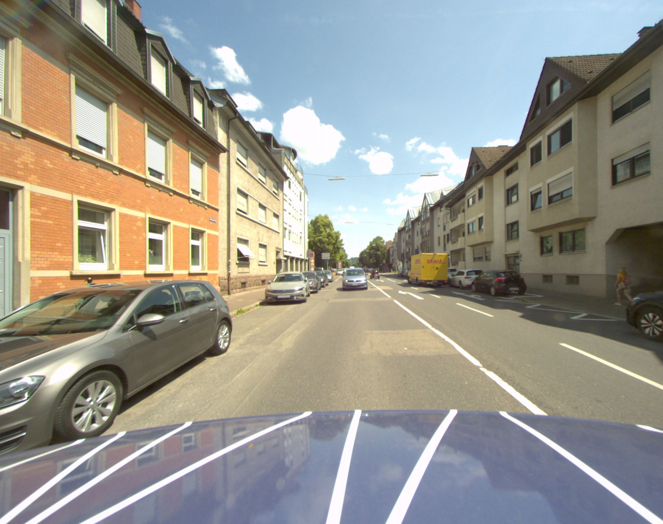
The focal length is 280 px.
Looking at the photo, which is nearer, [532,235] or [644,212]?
[644,212]

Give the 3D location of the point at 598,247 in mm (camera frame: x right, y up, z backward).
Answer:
(12522, 673, -12055)

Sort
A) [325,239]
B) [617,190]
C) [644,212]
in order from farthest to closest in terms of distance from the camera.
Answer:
1. [325,239]
2. [617,190]
3. [644,212]

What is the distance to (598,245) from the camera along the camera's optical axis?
12.1 meters

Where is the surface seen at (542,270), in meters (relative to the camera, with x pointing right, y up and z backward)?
(13.16, -0.50, -16.33)

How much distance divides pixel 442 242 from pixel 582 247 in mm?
26037

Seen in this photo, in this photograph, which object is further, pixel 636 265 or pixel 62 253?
pixel 636 265

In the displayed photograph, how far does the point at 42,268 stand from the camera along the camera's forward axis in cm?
740

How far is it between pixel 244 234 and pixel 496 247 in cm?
1988

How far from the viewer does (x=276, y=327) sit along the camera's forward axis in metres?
8.46

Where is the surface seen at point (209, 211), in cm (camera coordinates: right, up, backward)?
(-582, 244, -1451)

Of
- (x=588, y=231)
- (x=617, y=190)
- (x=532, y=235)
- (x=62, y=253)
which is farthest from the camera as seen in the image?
(x=532, y=235)

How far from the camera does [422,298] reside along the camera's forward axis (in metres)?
16.0

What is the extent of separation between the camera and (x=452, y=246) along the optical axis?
112ft

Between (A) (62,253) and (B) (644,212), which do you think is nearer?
(A) (62,253)

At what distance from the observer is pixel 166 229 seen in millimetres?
11590

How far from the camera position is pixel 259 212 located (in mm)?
21557

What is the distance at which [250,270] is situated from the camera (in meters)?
19.3

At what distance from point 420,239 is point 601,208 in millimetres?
39092

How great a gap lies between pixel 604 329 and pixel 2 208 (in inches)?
624

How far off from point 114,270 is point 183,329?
6668 millimetres

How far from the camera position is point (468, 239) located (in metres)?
27.9

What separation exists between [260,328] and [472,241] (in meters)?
24.6
